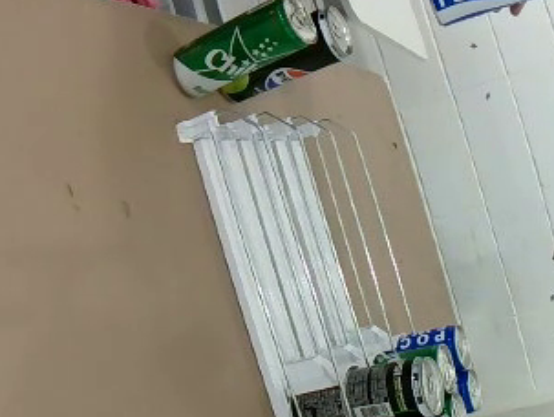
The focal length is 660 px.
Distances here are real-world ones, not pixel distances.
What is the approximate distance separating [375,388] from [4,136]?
36.2 centimetres

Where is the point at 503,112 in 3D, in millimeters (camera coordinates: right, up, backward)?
(571, 255, -1615)

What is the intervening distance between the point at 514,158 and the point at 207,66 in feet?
4.01

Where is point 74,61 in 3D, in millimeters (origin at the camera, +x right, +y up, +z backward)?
(-159, 116, -494)

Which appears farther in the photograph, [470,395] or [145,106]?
[470,395]

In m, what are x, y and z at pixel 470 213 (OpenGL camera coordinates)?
(0.506, -0.007, -1.689)

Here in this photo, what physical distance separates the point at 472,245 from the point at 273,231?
114.3 centimetres

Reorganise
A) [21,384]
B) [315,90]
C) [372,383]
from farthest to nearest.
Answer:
[315,90] → [372,383] → [21,384]

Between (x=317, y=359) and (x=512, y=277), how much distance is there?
3.922 ft

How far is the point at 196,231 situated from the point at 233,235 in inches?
1.83

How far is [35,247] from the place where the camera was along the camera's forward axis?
0.41 metres

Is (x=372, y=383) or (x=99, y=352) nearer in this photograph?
(x=99, y=352)

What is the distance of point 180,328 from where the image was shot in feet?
1.70

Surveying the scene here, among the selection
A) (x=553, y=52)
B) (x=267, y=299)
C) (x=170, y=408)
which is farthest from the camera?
(x=553, y=52)

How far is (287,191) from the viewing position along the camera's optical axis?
0.73m

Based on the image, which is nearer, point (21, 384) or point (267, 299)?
point (21, 384)

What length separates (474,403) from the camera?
2.156 feet

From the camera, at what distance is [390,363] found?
571 millimetres

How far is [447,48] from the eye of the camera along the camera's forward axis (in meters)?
1.67

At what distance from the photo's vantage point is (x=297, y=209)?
2.420ft

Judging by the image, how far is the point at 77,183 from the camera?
46.3 cm

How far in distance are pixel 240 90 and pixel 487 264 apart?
1199mm

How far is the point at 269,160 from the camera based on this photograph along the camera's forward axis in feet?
2.35
